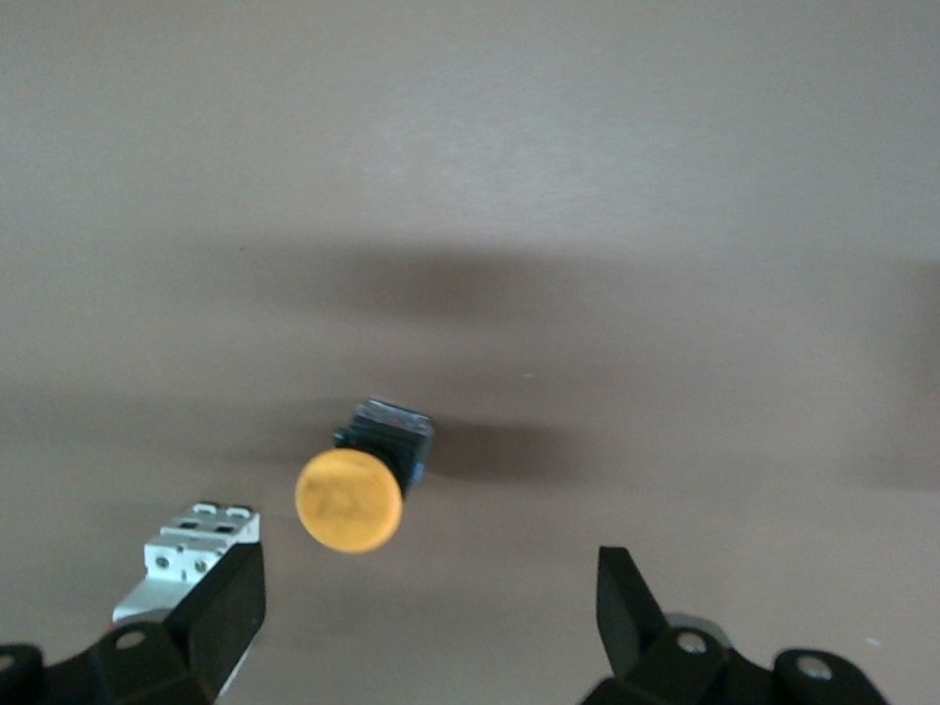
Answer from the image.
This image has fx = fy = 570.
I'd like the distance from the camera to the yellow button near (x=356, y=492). ~203 millimeters
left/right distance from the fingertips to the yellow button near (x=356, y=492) Left 31 millimeters
